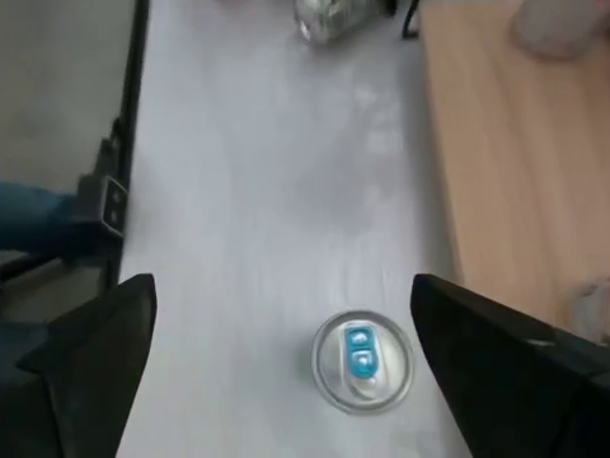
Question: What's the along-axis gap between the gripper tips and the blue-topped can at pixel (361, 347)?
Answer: ~0.078 meters

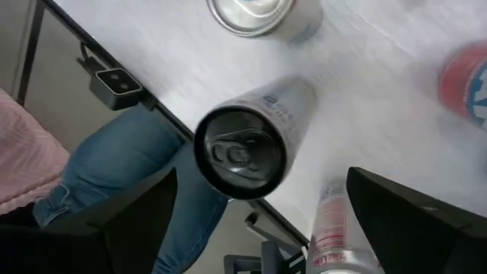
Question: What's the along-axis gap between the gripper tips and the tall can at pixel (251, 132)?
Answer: ~0.024 meters

